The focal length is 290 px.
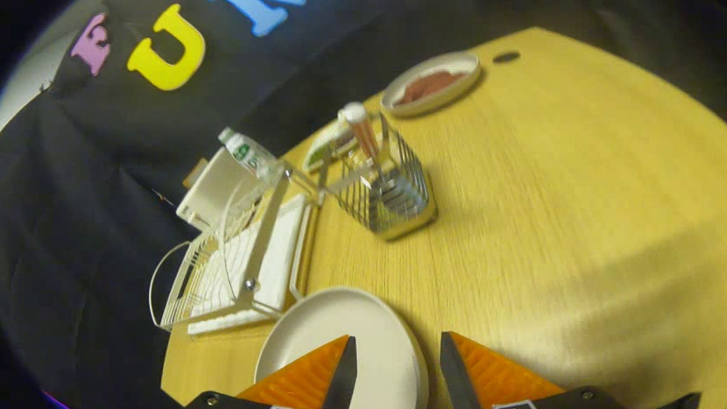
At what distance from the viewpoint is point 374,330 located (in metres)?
0.233

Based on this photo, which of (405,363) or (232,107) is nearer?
(405,363)

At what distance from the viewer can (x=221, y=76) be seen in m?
0.702

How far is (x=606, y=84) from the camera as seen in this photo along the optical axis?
23.3 centimetres

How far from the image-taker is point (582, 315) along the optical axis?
131 mm

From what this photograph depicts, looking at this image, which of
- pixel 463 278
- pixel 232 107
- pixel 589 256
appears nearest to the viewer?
pixel 589 256

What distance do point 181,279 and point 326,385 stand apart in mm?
663

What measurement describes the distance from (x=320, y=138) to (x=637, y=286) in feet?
2.152

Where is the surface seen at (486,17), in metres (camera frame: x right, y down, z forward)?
(0.283, -0.556, 0.529)

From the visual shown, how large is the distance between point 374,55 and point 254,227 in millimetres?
561

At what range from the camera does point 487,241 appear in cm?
22.5

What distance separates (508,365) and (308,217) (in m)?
0.391

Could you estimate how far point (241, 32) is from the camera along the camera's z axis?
23.65 inches

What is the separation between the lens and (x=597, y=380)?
0.304ft

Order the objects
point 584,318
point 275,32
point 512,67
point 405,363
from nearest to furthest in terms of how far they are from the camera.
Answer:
point 584,318
point 405,363
point 512,67
point 275,32

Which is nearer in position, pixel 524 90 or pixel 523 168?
pixel 523 168

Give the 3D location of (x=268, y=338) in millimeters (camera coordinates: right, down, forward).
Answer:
(-116, 174, 288)

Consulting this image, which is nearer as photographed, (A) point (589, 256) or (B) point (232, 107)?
(A) point (589, 256)

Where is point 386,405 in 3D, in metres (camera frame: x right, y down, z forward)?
(0.012, 0.177, 0.172)

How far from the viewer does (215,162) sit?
0.642 m

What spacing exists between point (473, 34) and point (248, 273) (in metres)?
0.762

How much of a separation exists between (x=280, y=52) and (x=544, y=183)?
741 millimetres

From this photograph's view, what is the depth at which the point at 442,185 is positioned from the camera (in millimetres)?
313
